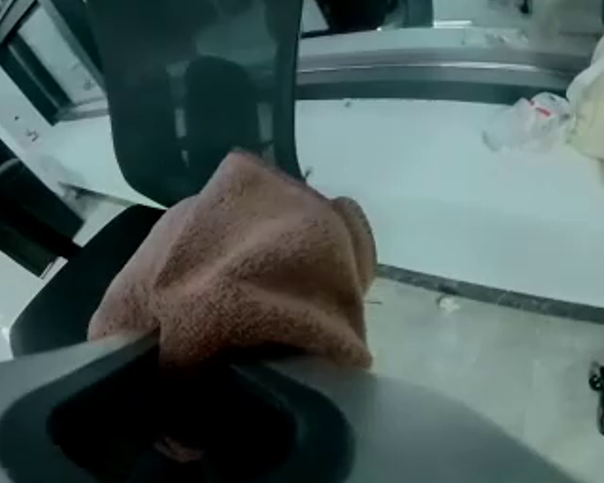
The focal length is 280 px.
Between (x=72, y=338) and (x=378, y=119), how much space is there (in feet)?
2.535

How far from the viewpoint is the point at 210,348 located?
8.9 centimetres

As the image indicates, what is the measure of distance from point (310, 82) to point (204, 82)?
36.2 cm

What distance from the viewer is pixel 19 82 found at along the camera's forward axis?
0.961 meters

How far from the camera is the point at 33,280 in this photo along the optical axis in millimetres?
1151

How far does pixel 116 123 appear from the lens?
0.495 m

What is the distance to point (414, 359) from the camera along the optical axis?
0.743 metres

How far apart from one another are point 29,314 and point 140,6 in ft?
2.219

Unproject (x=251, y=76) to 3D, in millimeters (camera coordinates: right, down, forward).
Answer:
(-60, -240, 372)

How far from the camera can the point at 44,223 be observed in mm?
431

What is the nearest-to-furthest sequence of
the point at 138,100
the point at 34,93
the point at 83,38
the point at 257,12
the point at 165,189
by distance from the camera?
the point at 257,12, the point at 138,100, the point at 165,189, the point at 83,38, the point at 34,93

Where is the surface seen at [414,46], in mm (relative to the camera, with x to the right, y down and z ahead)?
(324, -473, 660)

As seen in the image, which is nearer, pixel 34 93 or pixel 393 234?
pixel 393 234

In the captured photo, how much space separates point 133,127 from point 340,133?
0.467 m

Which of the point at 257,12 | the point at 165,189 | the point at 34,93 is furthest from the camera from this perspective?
the point at 34,93

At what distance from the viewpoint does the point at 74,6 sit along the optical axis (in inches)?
22.13

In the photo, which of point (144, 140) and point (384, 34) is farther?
point (384, 34)

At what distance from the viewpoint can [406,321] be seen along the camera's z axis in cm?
78.9

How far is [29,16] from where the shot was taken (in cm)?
62.9

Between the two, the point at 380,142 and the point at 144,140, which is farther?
the point at 380,142

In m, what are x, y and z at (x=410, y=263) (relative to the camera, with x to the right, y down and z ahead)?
(0.261, 0.055, 0.726)

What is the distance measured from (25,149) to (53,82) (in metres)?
0.504

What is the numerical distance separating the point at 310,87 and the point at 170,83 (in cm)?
38.5
